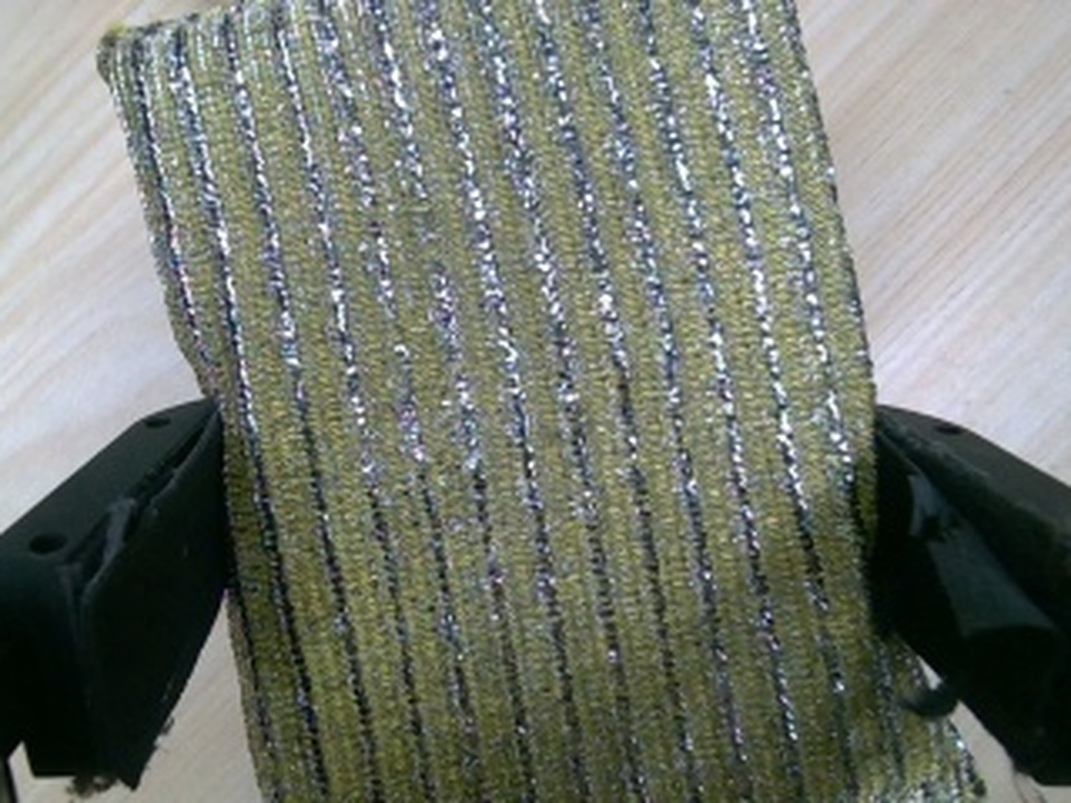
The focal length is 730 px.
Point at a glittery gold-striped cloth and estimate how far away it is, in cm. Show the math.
Location: (500, 249)
Edges: (231, 482), (865, 342)
Apparent size = sqrt((865 - 231)**2 + (482 - 342)**2) = 649 px
True size ~ 8.3 cm
Distance = focal length * true size / apparent size = 730 * 8.3 / 649 = 9.3 cm
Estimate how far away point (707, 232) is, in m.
0.092
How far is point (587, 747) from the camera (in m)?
0.092
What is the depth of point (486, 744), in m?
0.092
